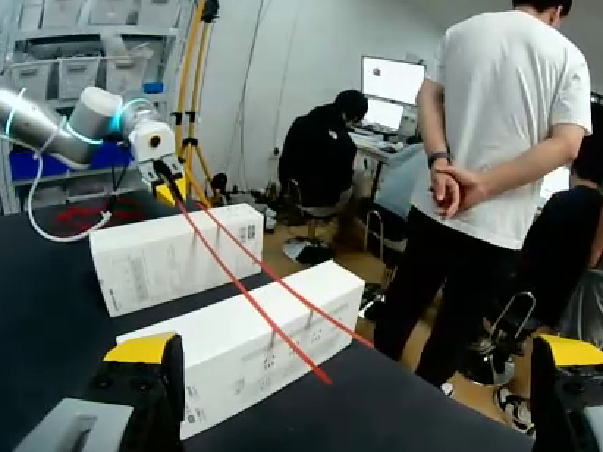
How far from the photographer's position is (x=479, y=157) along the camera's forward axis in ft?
2.194

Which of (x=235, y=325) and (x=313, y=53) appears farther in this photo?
(x=313, y=53)

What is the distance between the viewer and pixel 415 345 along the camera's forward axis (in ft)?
4.717

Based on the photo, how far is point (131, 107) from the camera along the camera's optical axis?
22.10 inches

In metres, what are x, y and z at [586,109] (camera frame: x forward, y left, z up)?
(0.461, -0.666, 0.276)

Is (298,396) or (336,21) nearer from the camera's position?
(298,396)

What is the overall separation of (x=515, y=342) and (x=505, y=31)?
136.4 cm

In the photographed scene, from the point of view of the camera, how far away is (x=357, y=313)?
37.5 centimetres

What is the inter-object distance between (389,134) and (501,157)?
1.875 meters

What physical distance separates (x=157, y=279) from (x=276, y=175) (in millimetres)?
2878

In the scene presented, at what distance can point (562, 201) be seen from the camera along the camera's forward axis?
80.6 centimetres

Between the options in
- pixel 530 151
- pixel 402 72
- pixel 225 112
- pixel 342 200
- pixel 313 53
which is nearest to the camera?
pixel 530 151

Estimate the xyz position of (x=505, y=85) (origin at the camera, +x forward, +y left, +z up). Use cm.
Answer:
(56.9, -48.0, 33.9)

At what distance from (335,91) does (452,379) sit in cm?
306.1

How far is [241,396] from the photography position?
0.282m

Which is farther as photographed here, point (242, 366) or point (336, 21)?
point (336, 21)

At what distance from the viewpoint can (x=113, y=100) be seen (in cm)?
55.8

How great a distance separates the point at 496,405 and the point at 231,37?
3115 mm

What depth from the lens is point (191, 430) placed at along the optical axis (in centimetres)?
25.0

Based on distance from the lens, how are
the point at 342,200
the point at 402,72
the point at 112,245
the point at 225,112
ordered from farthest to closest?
the point at 225,112, the point at 402,72, the point at 342,200, the point at 112,245

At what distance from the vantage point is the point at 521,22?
512 millimetres

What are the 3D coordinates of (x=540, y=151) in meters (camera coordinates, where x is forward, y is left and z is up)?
(0.532, -0.536, 0.165)

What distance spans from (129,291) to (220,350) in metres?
0.228
